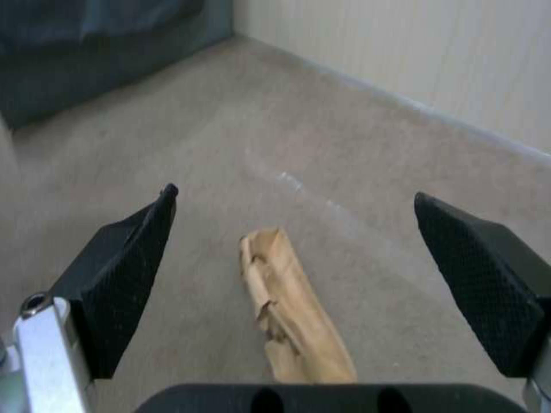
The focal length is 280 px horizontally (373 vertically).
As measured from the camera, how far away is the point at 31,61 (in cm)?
50.8

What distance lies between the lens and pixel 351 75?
0.781m

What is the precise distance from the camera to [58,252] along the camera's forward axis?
1.238 ft

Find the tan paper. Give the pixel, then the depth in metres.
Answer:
(293,310), 0.281 metres

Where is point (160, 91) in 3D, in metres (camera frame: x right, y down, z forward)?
(-0.275, -0.206, 0.664)

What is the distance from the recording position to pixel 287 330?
274 mm

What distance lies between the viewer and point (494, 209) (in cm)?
46.2

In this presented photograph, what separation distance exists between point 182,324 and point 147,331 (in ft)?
0.126

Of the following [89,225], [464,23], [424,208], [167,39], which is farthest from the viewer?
[167,39]

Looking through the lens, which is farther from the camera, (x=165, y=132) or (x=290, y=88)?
(x=290, y=88)

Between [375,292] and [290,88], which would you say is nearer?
[375,292]

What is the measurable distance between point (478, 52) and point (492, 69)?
3.9 centimetres

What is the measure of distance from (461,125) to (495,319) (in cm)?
66.3

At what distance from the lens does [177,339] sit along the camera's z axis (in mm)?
313

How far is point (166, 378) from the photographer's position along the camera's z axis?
0.288 metres

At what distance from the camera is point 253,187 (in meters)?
0.470

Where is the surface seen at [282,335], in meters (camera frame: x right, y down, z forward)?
(0.006, 0.095, 0.277)

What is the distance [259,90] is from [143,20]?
0.960ft
